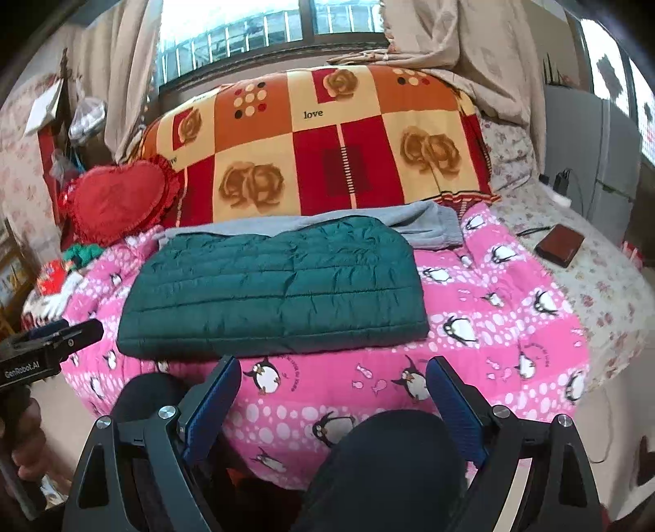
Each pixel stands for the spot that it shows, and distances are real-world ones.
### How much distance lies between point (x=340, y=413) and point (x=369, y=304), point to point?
13.4 cm.

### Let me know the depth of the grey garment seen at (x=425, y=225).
56.2 cm.

